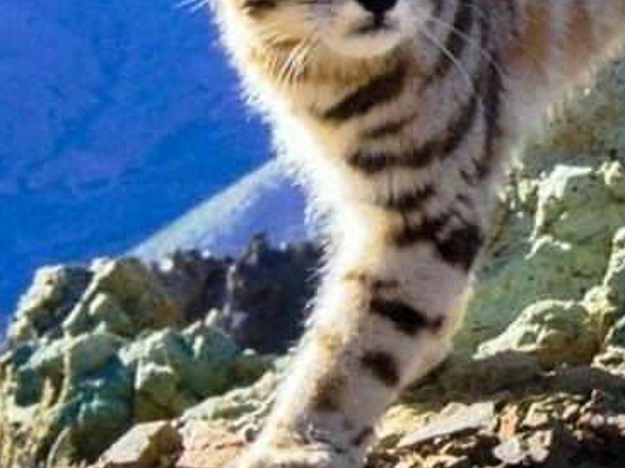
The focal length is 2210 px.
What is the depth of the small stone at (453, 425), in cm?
529.7
